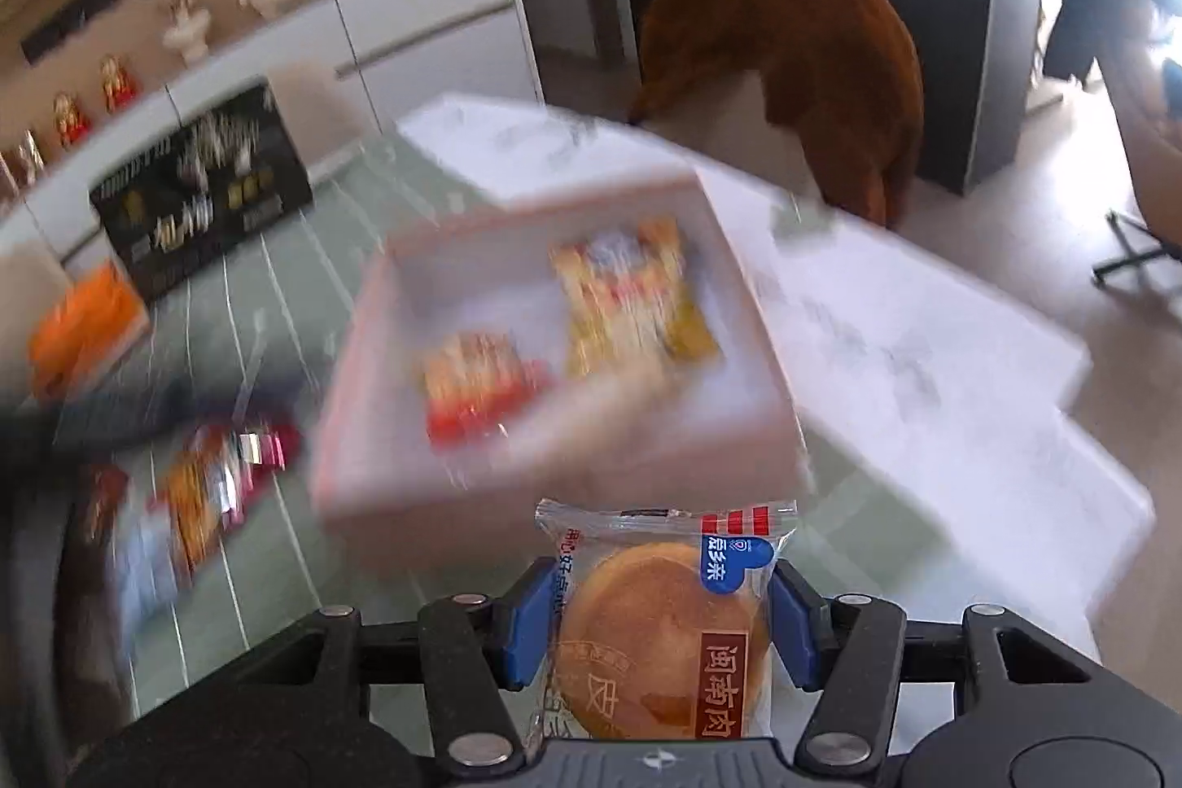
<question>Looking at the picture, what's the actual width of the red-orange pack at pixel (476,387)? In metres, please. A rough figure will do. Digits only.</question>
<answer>0.06</answer>
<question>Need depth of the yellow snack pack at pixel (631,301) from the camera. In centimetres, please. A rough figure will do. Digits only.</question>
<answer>32</answer>
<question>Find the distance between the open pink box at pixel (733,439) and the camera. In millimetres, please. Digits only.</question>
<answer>216</answer>
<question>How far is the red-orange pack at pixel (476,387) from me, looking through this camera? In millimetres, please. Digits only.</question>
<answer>309</answer>
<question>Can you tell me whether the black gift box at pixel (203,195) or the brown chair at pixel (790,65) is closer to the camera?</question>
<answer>black gift box</answer>
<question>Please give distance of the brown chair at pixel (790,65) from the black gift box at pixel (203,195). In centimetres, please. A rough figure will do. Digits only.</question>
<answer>78</answer>
